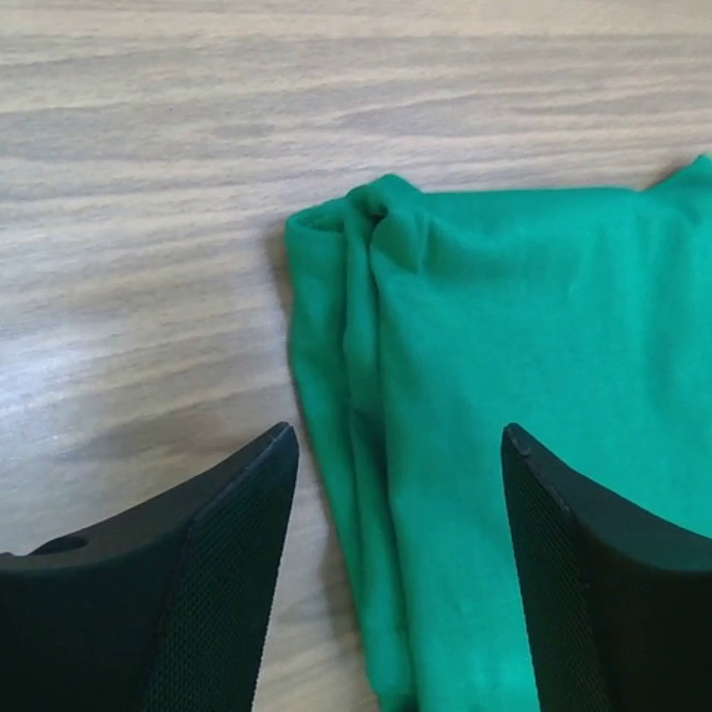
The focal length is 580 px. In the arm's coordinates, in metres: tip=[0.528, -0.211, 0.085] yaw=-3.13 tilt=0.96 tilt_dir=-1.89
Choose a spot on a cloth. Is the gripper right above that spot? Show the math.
Cloth: pixel (632, 325)
Going straight down, the gripper lands at: (335, 420)
Offset right in the picture ≈ 0.116 m
Offset up in the picture ≈ 0.035 m
Picture right, in the arm's axes = (cos(yaw), sin(yaw)) = (cos(-3.13), sin(-3.13)) = (-1.000, -0.012)
Picture up, in the arm's axes = (-sin(yaw), cos(yaw)) = (0.012, -1.000)
Move = offset right × picture right + offset up × picture up = 0.116 × (-1.000, -0.012) + 0.035 × (0.012, -1.000) = (-0.116, -0.036) m
New position = tip + move = (0.528, -0.211) + (-0.116, -0.036) = (0.412, -0.247) m
Distance to move = √((-0.116)² + (-0.036)²) = 0.121 m
Lined up (within 0.02 m)? 0.121 ≥ 0.02, so no
